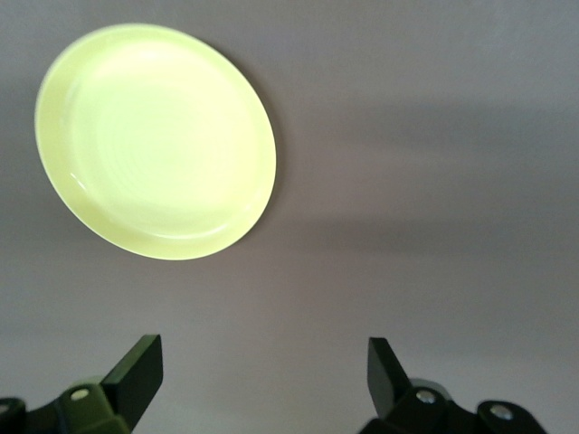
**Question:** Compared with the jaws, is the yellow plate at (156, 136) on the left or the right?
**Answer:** left

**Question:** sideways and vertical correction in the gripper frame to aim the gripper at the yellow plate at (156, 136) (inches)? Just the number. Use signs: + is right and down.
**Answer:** -3.8, -4.4

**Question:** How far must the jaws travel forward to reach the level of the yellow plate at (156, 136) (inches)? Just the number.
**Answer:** 5.1

